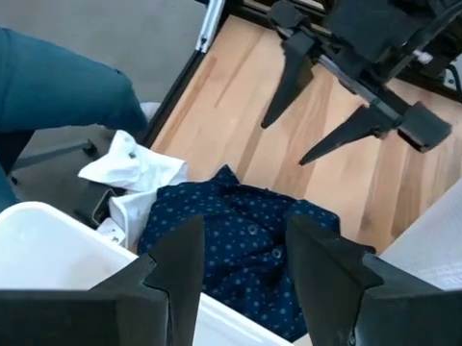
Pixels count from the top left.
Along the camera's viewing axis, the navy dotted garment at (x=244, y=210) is 0.389 m out.
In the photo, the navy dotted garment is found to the right of the gripper.
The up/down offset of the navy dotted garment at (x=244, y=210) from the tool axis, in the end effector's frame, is 0.124 m down.
